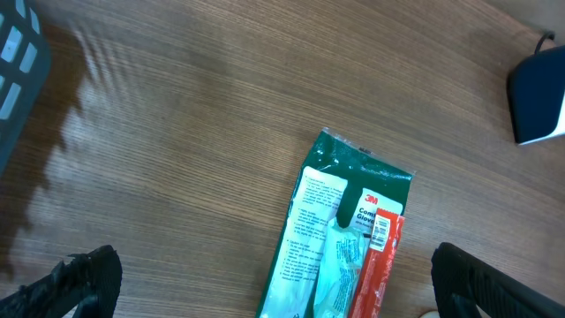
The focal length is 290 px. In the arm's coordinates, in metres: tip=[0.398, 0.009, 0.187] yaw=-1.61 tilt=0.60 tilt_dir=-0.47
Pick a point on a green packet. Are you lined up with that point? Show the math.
Green packet: pixel (350, 185)
Going straight down, the gripper lands at: (227, 208)
Gap right in the image ~ 0.130 m
Gap up in the image ~ 0.025 m
Image right, in the arm's axes = (cos(yaw), sin(yaw)) = (cos(-1.61), sin(-1.61)) = (-0.039, -0.999)
Image up, in the arm's axes = (-sin(yaw), cos(yaw)) = (0.999, -0.039)
Move = gap right * image right + gap up * image up = 0.130 * (-0.039, -0.999) + 0.025 * (0.999, -0.039) = (0.020, -0.131) m
Target = tip + move = (0.398, 0.009) + (0.020, -0.131) = (0.418, -0.122) m
Distance to move = sqrt(0.020**2 + (-0.131)**2) = 0.133 m
Lined up (within 0.02 m)? 0.133 >= 0.02, so no
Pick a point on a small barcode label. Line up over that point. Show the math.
Small barcode label: pixel (381, 229)
Going straight down, the gripper lands at: (227, 208)
Gap right in the image ~ 0.145 m
Gap up in the image ~ -0.017 m
Image right, in the arm's axes = (cos(yaw), sin(yaw)) = (cos(-1.61), sin(-1.61)) = (-0.039, -0.999)
Image up, in the arm's axes = (-sin(yaw), cos(yaw)) = (0.999, -0.039)
Move = gap right * image right + gap up * image up = 0.145 * (-0.039, -0.999) + (-0.017) * (0.999, -0.039) = (-0.023, -0.144) m
Target = tip + move = (0.398, 0.009) + (-0.023, -0.144) = (0.375, -0.135) m
Distance to move = sqrt((-0.023)**2 + (-0.144)**2) = 0.146 m
Lined up to begin with (within 0.02 m)? 0.146 >= 0.02, so no
